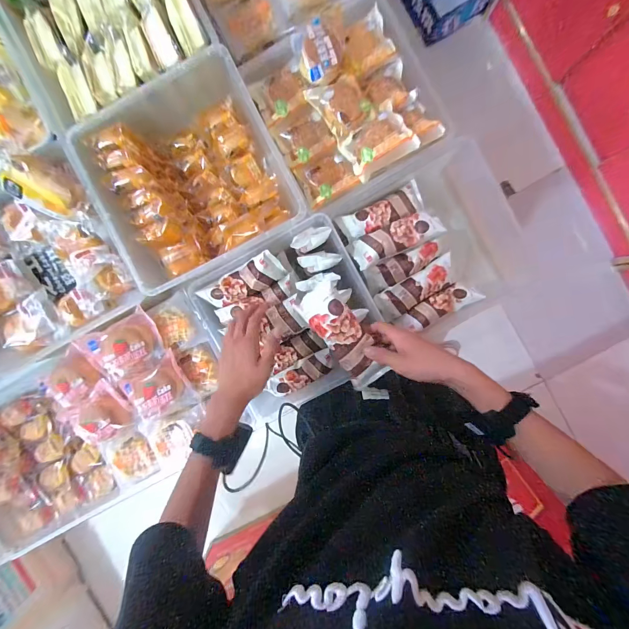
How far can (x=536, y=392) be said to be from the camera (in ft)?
4.044

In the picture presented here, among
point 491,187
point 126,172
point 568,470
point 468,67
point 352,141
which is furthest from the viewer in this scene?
point 491,187

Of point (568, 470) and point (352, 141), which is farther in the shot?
point (352, 141)

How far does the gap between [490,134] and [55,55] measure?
1.449 metres

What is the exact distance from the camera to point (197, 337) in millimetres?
571

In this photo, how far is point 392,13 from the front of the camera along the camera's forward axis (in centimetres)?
120.8

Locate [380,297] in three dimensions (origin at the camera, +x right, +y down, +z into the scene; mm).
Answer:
(122, -32, 562)

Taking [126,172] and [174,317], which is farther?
[174,317]

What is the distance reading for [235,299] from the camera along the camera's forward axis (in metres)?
0.570

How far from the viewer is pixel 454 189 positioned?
64.0cm

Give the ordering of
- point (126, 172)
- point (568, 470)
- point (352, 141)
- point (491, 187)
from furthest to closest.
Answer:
point (491, 187) → point (352, 141) → point (126, 172) → point (568, 470)

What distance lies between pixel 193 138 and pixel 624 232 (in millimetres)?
1448

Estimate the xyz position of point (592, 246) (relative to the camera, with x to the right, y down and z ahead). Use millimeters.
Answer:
(1081, -266, 1181)

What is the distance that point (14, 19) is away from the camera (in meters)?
0.452

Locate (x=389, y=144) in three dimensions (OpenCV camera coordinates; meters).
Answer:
(0.126, -0.287, 0.512)

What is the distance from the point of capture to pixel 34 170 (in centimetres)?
44.6

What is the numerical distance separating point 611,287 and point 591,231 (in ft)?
0.777

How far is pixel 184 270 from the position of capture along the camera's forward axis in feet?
1.719

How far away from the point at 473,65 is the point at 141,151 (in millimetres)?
1317

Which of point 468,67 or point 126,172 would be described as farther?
point 468,67

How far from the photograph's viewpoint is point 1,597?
3.542 ft

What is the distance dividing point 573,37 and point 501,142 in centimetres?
38.8

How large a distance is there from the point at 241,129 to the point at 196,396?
0.478 meters
